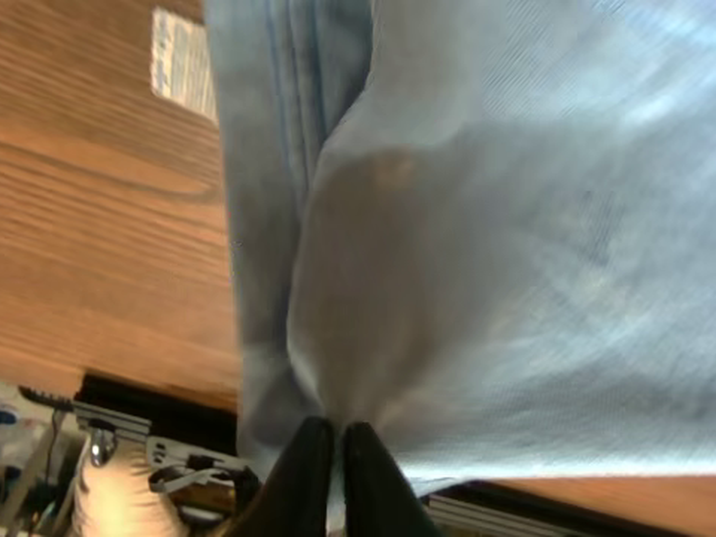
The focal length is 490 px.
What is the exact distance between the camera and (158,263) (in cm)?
21.1

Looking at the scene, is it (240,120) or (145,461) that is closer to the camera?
(240,120)

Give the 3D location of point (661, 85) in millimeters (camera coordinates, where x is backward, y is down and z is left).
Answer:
(-130, -48, -80)

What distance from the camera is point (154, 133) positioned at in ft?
0.515

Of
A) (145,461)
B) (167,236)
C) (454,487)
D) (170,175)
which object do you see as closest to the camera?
(170,175)

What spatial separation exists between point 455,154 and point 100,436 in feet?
1.035

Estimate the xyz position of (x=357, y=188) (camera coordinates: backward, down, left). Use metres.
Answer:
(-0.137, -0.023, 0.000)

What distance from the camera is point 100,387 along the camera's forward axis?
12.20 inches

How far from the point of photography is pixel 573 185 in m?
0.150

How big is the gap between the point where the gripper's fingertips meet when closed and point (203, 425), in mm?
252

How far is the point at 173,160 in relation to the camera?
0.541 ft

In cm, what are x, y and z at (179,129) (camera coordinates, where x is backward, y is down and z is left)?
(-15.5, -4.5, 5.8)

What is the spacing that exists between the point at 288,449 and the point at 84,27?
129 millimetres

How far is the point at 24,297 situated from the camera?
24.8 cm

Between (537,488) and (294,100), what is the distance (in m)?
0.351

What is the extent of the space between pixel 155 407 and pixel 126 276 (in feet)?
0.448

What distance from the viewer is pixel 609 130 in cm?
14.0

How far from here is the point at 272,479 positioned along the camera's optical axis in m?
0.068

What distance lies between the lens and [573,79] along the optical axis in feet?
0.424

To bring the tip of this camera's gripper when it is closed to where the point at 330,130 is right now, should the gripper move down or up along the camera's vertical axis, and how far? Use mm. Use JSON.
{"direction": "up", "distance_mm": 72}

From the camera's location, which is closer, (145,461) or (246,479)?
(246,479)

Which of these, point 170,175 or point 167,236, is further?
point 167,236

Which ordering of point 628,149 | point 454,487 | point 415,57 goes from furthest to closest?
point 454,487, point 628,149, point 415,57

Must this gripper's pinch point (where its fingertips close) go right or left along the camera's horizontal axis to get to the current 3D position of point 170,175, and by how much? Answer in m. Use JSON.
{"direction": "left", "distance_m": 0.062}

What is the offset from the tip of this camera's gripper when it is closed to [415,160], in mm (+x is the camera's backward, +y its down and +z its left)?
(-41, -64, -20)

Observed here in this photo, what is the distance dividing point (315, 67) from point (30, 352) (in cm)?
28.2

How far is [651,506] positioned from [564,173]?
0.338 m
